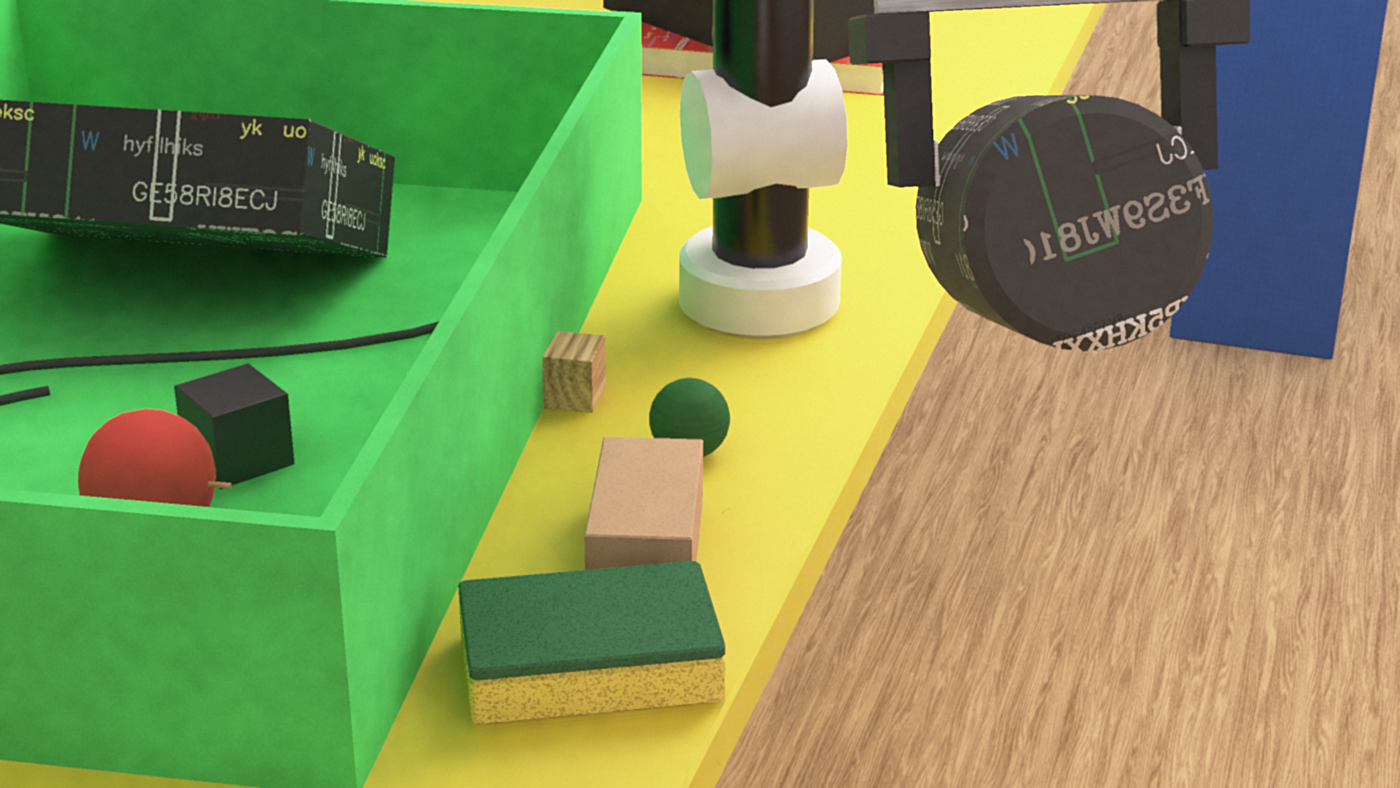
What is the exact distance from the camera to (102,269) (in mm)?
1271

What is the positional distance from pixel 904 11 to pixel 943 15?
3.016ft

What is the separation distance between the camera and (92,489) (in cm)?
96.7

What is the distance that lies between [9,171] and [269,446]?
0.228 metres

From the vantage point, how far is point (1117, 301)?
0.768 metres

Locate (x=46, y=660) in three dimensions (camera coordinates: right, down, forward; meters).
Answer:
(-0.249, 0.101, 0.843)

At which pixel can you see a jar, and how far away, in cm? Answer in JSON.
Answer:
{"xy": [1067, 218], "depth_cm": 76.3}

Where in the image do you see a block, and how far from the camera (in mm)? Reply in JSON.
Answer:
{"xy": [574, 371], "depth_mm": 1117}

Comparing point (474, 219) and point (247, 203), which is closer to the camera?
point (247, 203)

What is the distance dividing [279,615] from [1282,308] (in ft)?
8.192

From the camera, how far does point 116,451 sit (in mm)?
965

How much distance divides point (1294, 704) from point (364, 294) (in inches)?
57.93

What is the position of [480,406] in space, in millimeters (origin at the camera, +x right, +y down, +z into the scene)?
(-99, 6, 996)

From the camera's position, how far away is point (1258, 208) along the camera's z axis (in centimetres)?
305.2

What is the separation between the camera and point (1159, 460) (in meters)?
2.865

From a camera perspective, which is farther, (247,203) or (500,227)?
(247,203)

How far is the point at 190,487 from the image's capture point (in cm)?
97.4

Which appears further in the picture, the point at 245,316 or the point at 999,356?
the point at 999,356

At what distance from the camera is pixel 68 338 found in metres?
1.192
